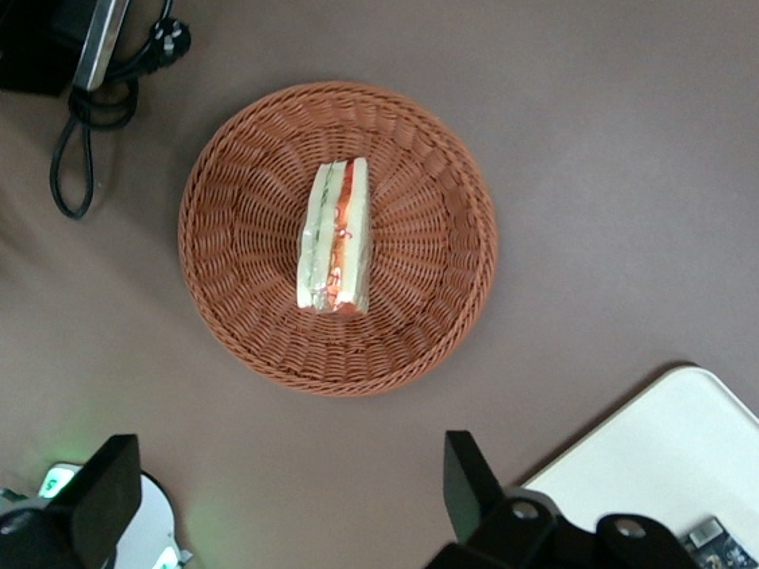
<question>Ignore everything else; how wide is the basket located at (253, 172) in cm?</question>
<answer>29.1 centimetres</answer>
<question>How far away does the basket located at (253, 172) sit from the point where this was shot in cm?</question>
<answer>51.2 centimetres</answer>
